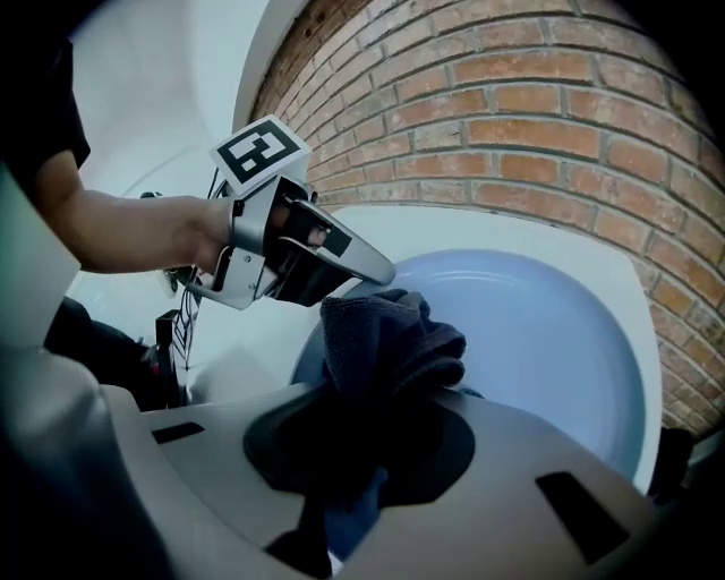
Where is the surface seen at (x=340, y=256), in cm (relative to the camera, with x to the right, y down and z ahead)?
(-1.7, -2.6, 12.7)

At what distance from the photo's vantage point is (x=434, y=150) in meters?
0.284

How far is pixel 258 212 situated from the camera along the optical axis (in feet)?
0.316

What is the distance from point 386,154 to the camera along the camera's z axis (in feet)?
1.209

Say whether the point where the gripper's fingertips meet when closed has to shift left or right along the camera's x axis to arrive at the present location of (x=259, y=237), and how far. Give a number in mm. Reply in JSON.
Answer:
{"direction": "left", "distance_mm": 61}

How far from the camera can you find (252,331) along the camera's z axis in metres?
0.245

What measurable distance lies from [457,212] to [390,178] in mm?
207

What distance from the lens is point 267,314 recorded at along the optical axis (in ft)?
0.862

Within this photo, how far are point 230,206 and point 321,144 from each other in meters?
0.621

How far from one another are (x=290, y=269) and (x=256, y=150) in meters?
0.109

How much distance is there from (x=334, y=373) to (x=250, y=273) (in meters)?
0.096

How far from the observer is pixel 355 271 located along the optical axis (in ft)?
0.444

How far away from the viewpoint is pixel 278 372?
175 millimetres

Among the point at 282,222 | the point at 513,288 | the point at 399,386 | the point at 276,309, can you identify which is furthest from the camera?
the point at 276,309

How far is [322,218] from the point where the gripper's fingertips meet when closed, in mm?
111

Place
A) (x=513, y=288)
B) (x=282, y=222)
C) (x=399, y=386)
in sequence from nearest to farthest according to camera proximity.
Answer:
(x=399, y=386)
(x=282, y=222)
(x=513, y=288)

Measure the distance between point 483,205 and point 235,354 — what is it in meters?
0.525

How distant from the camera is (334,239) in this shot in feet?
0.404

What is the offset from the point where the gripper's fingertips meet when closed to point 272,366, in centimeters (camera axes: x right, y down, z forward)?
(-10.3, 3.8, 7.8)

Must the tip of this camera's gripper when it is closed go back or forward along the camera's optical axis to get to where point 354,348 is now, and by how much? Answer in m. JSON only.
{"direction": "back", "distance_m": 0.024}

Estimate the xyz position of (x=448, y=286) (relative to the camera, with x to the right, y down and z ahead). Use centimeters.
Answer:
(8.6, -0.5, 16.4)

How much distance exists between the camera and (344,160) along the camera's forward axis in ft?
1.564

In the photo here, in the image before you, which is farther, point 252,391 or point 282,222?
point 252,391

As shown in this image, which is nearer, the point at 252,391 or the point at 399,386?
the point at 399,386

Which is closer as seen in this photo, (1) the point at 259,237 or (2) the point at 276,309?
(1) the point at 259,237

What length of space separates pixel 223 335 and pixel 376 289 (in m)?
0.298

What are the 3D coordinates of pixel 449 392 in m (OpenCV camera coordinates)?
(0.043, 0.051, 0.074)
